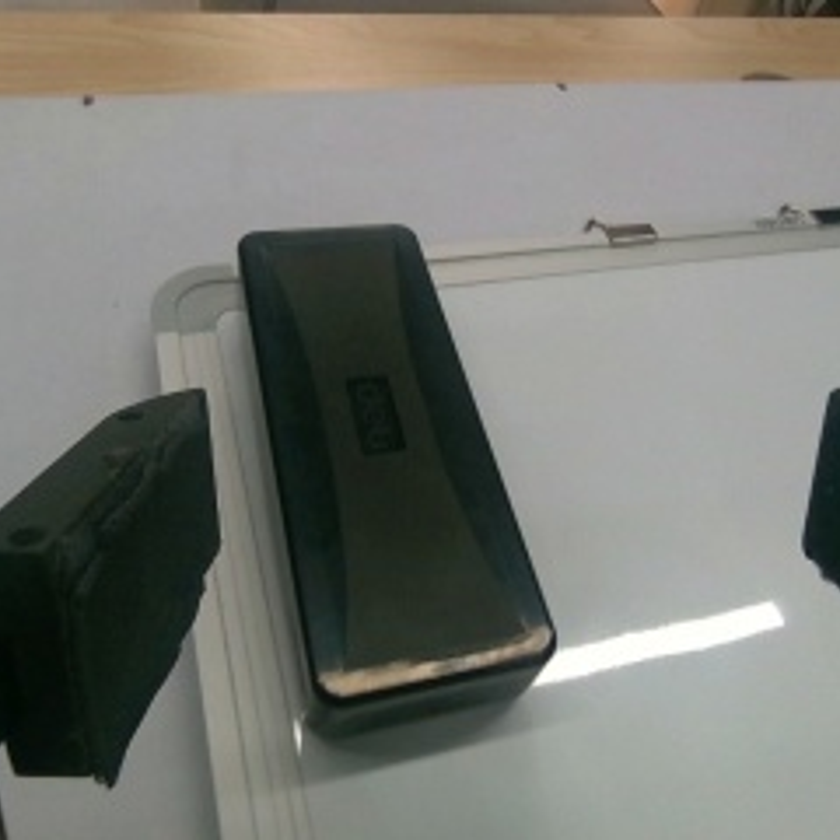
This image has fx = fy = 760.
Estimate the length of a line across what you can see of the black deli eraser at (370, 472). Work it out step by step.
Actual size ≈ 4.8 cm
Edge pixels: (278, 486), (492, 454)
Apparent size = √((492 - 278)² + (486 - 454)²) = 216 px
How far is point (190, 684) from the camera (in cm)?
16.8
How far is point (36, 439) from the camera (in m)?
0.20
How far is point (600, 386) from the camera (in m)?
0.23
